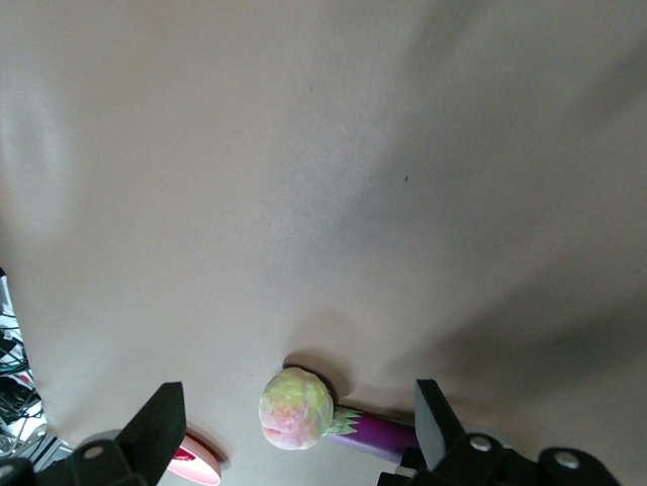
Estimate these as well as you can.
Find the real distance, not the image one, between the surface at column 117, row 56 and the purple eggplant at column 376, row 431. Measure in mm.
Around 397mm.

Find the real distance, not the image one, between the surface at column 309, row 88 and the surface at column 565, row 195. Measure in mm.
Around 152mm.

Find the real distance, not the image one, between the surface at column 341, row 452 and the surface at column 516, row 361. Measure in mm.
Around 309mm.

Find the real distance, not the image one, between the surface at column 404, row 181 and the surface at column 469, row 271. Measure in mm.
Around 79mm.

